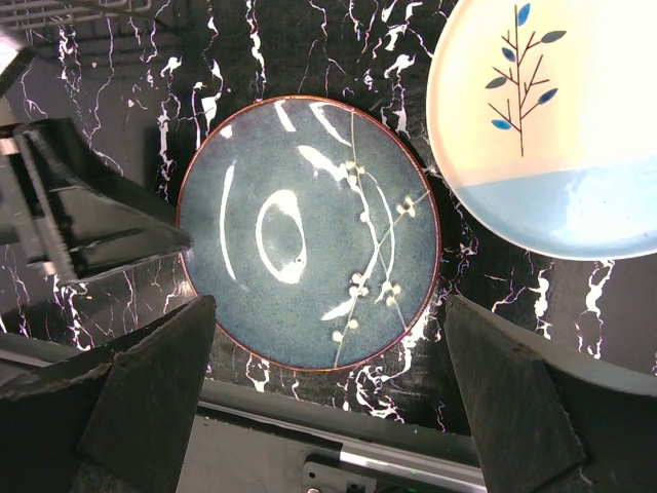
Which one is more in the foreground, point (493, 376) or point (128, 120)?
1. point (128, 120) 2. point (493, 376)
2
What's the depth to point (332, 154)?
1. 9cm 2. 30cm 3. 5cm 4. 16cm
2
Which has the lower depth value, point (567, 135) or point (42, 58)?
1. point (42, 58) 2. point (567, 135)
2
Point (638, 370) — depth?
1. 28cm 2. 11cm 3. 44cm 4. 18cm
1
